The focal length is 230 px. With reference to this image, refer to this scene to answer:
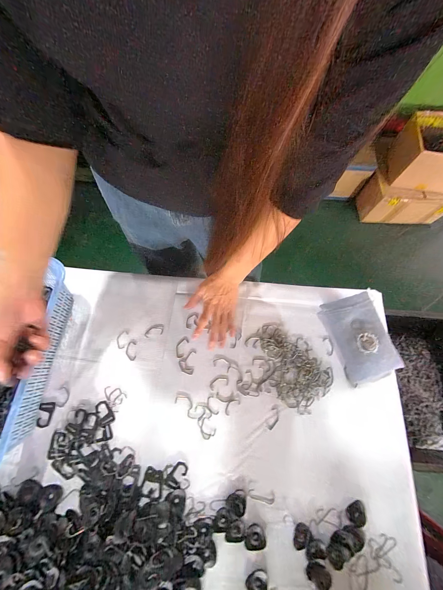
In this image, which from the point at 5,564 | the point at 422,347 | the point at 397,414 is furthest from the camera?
the point at 422,347

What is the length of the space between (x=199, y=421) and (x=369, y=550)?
343mm

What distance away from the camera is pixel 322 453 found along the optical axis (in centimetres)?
42.3

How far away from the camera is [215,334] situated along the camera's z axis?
1.518ft

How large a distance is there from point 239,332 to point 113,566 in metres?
0.41

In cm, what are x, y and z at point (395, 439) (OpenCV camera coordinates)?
(32.6, 27.1, 43.2)

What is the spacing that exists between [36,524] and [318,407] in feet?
1.67

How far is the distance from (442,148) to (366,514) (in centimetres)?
148.6

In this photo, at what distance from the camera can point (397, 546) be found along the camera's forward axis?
37.9 centimetres

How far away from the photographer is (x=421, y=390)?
520 mm

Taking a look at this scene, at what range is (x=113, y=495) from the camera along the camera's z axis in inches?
15.07

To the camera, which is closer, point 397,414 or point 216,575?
point 216,575

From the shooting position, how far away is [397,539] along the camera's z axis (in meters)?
0.38

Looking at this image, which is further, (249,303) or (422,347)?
(422,347)

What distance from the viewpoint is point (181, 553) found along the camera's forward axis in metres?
0.36

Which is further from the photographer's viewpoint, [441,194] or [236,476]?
[441,194]

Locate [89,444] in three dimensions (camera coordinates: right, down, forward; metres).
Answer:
(-0.236, 0.267, 0.412)

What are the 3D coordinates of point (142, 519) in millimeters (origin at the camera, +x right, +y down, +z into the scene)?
(-128, 361, 372)

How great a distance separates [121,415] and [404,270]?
1.58 m

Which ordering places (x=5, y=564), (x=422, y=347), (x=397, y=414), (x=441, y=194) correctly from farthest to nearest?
(x=441, y=194) → (x=422, y=347) → (x=397, y=414) → (x=5, y=564)

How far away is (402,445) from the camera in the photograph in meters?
0.43

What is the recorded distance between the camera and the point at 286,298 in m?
0.52

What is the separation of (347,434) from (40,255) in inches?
23.16
